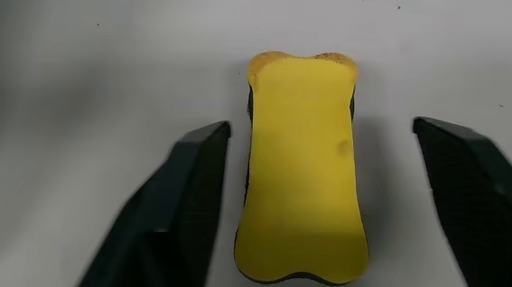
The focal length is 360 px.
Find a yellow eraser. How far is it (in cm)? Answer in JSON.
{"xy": [300, 227], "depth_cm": 9.1}
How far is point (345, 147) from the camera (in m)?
0.102
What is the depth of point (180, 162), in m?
0.073
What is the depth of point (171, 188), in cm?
6.7
